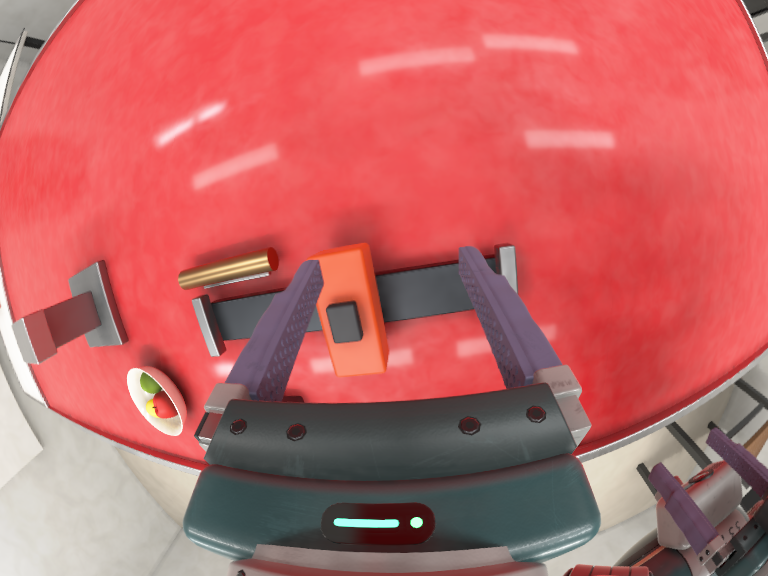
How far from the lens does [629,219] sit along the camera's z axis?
0.301 metres

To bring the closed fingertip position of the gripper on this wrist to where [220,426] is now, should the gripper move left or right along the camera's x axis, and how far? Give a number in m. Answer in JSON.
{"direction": "left", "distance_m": 0.043}

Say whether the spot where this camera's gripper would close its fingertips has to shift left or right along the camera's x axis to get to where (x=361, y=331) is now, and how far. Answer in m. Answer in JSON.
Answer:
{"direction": "left", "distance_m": 0.026}

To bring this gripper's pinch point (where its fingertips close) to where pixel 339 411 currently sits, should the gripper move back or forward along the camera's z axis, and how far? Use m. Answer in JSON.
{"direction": "back", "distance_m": 0.107}

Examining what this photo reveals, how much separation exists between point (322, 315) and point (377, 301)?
0.063m

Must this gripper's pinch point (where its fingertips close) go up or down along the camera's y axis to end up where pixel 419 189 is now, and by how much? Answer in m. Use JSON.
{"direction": "up", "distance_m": 0.102}

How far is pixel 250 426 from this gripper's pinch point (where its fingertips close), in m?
0.124

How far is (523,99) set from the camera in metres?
0.280

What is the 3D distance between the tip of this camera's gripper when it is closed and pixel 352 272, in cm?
11.8

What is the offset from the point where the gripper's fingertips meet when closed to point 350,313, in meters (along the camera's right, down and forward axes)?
(-0.035, 0.037, 0.108)

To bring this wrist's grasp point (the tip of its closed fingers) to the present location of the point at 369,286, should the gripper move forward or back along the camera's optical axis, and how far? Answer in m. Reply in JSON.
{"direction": "forward", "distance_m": 0.119}

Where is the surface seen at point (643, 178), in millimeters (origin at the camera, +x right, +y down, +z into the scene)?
(380, -160, 282)

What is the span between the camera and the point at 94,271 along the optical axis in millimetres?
378

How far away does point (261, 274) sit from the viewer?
36.0 cm

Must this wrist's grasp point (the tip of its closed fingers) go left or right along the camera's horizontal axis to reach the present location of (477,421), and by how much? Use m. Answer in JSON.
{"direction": "right", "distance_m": 0.016}

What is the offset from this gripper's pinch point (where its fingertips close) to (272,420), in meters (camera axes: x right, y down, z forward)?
(-0.029, 0.044, -0.109)

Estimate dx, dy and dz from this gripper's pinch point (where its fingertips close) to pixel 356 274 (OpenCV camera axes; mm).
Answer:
(-30, 0, 113)

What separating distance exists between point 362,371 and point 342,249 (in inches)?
5.25

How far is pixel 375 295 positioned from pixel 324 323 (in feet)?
0.204

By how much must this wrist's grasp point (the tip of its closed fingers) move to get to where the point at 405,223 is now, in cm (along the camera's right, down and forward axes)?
(2.2, -6.3, 16.9)
